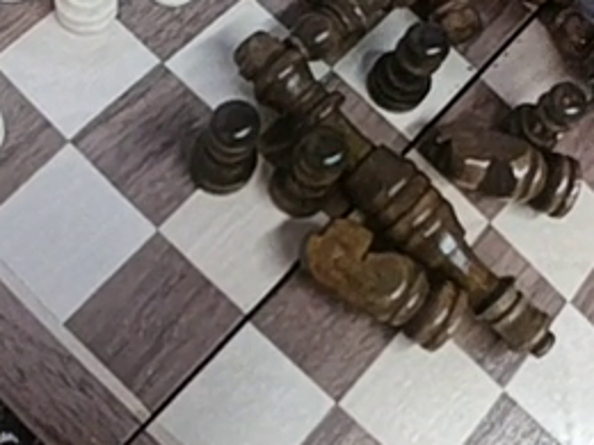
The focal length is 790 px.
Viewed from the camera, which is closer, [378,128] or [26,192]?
[26,192]

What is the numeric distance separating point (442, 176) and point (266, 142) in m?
0.046

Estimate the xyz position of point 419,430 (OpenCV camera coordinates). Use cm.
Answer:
(2.8, 4.9, 17.8)

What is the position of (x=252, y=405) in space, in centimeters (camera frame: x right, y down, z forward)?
(-1.0, 4.1, 17.1)

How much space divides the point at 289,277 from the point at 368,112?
1.87 inches

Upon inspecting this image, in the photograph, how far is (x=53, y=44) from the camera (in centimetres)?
18.5

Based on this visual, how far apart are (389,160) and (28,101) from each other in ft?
0.284

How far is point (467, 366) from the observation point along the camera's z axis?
7.28 inches

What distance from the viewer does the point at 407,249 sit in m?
0.176

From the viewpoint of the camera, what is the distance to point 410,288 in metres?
0.171

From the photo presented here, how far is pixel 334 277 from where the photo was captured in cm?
17.1

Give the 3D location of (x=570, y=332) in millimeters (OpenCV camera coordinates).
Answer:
(70, 29, 194)

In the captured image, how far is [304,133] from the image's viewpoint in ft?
0.582

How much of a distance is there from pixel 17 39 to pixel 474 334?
5.28 inches

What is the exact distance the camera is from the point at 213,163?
172 mm

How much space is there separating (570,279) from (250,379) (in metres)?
0.088

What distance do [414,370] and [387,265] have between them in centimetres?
2.9

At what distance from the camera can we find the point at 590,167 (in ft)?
0.684

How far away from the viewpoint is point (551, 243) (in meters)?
0.199
